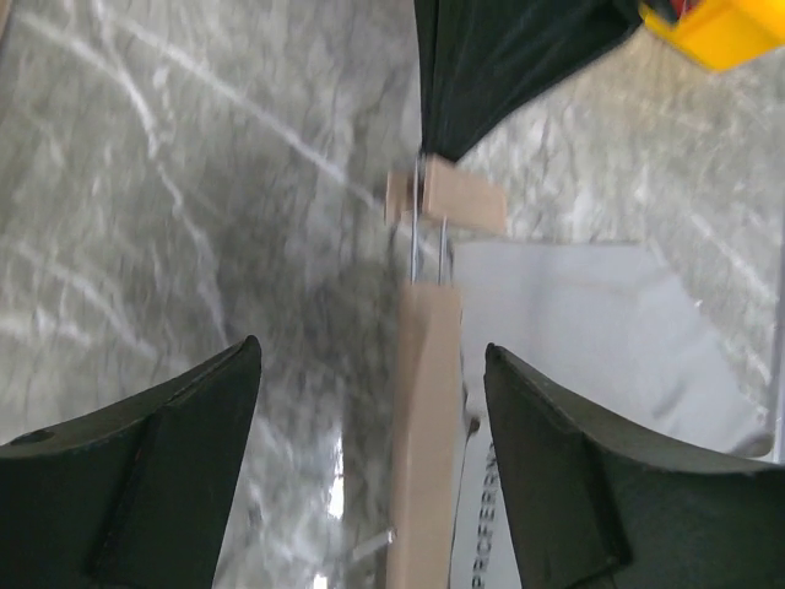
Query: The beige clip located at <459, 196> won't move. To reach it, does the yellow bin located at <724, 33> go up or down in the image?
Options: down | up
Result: down
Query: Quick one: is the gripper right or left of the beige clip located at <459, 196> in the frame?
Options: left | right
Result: left
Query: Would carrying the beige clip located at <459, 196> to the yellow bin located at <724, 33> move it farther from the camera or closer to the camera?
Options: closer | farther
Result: farther
